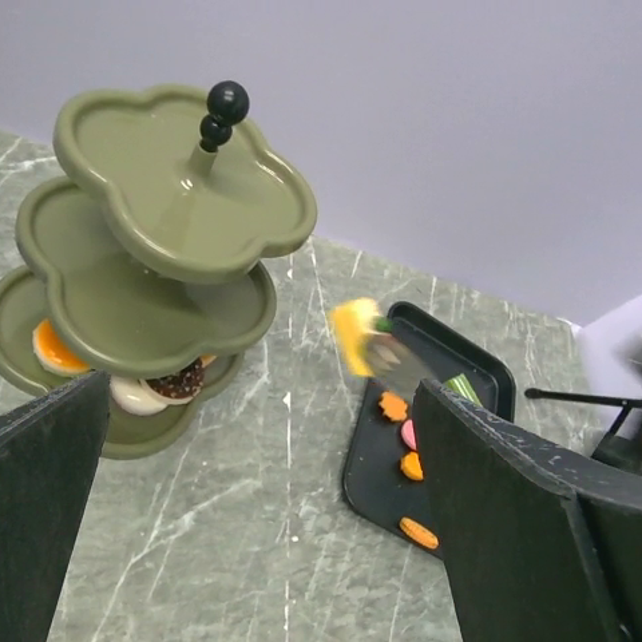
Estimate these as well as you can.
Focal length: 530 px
<question>Gripper's trailing side when heading for the orange pastry at pixel [58, 360], camera view: left or right?</question>
<answer>right</answer>
<question>Which side, right or left, should the arm veer to avoid clipping the brown pastry at pixel [177, 388]?</question>
<answer>right</answer>
<question>Suppose a light puff of air blows the orange pastry at pixel [58, 360] slightly toward the camera's left. Do the orange pastry at pixel [58, 360] and the brown pastry at pixel [177, 388] end up closer together or further apart?</question>
<answer>further apart</answer>
<question>Moving the olive-green three-tier stand at pixel [143, 244] which way, left or right, would make it more off-centre in the picture?</question>
<answer>left</answer>
